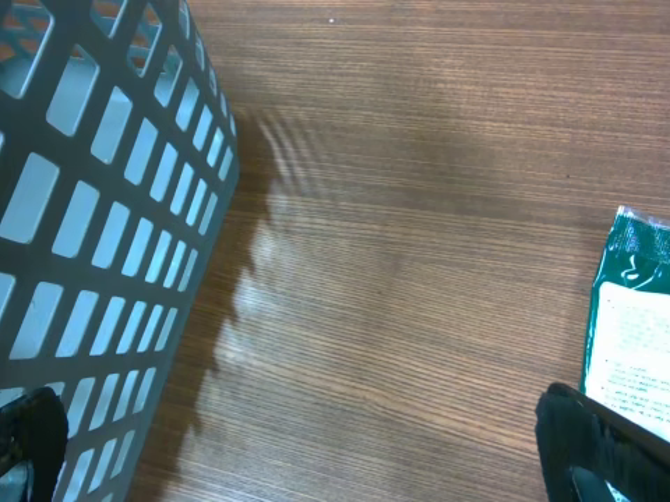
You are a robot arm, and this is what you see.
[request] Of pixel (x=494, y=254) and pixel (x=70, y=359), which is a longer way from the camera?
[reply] pixel (x=494, y=254)
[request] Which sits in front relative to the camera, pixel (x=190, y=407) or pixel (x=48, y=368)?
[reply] pixel (x=48, y=368)
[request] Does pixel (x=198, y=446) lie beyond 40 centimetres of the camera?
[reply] no
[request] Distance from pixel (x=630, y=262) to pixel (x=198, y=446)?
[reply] 29.0 centimetres
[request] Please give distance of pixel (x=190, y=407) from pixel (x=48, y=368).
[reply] 14.0 centimetres
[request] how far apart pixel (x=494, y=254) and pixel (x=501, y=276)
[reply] 1.5 centimetres
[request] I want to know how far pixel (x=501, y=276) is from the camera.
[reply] 29.1 centimetres
